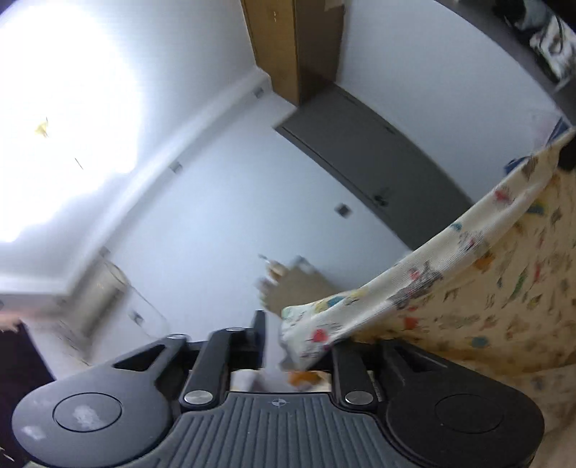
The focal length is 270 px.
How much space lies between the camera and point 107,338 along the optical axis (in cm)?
218.3

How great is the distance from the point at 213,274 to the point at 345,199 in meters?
1.209

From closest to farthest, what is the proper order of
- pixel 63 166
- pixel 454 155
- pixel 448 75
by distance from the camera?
pixel 448 75 < pixel 63 166 < pixel 454 155

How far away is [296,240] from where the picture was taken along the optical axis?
6.835 feet

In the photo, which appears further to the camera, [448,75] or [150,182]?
[150,182]

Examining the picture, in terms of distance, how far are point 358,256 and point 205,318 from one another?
1.308m

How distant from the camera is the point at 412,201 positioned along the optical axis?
196.7 cm

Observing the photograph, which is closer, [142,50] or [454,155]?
[142,50]

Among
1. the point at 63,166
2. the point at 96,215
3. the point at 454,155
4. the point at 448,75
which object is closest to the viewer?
the point at 448,75

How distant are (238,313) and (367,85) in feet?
7.105

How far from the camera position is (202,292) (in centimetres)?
212.7

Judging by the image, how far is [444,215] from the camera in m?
1.929

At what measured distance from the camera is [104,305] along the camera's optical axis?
2117 millimetres

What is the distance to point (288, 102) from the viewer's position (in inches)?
86.65

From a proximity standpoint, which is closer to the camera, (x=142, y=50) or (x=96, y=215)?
(x=142, y=50)

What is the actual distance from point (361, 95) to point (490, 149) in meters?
1.200

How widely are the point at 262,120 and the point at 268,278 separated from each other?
142.6 centimetres

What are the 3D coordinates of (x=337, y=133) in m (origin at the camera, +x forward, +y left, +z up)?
(2.086, -0.510, 1.031)

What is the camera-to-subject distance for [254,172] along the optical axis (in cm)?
217.5

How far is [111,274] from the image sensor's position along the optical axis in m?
2.091

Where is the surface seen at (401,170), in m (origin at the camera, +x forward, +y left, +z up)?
(1.986, -1.024, 0.699)

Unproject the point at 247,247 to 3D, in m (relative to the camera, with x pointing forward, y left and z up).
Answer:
(2.120, 0.233, 0.067)

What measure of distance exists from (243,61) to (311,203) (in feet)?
4.563
